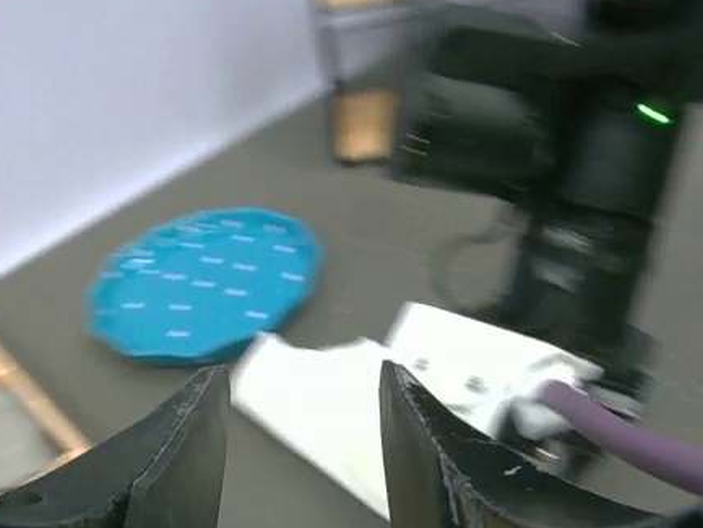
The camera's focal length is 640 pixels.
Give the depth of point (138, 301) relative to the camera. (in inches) about 20.9 in
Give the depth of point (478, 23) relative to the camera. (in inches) about 9.3 in
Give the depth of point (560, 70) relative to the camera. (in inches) about 9.4 in
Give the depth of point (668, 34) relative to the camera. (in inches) about 8.8 in
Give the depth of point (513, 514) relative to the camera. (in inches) about 2.5 in
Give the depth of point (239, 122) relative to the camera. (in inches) about 32.8 in
